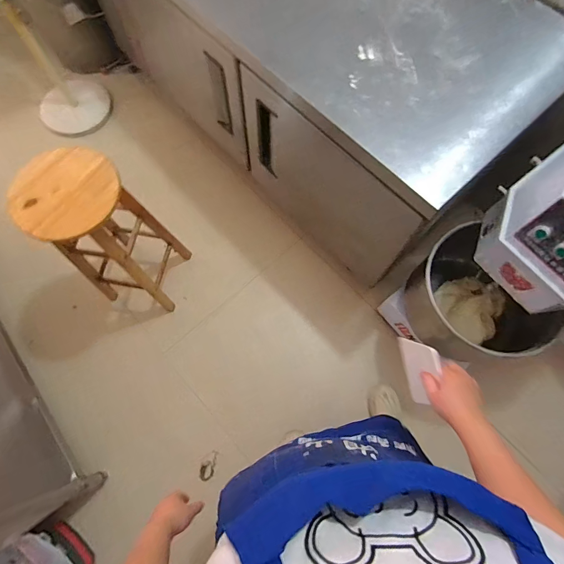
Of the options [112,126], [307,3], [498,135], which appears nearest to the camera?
[498,135]

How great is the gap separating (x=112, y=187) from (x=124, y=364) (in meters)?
0.813

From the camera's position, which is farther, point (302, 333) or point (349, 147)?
point (302, 333)

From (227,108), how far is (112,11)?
0.764 metres

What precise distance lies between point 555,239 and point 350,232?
0.562 m

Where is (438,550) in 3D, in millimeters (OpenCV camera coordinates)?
(105, 180, 238)

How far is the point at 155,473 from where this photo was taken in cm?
134.9

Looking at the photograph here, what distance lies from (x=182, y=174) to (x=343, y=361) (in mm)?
1192

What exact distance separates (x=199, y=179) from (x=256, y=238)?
1.455ft

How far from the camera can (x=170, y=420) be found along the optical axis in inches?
56.16

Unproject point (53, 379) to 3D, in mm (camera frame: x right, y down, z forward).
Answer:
(-944, 405, 1462)

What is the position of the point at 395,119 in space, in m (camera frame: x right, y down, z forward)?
(0.291, -0.418, 0.908)

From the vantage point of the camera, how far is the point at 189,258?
160.5 centimetres

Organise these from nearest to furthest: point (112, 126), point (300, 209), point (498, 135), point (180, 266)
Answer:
point (498, 135) → point (300, 209) → point (180, 266) → point (112, 126)

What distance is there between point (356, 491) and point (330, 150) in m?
0.896

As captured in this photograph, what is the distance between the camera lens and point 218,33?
102.7cm

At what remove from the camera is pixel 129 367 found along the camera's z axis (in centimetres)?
149.3

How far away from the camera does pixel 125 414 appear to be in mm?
1425

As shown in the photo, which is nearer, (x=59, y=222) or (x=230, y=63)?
(x=59, y=222)

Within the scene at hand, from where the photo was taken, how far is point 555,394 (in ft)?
5.002

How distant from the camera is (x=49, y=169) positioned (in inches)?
36.21

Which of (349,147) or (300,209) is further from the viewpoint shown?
(300,209)

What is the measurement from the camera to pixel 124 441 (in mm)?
1384
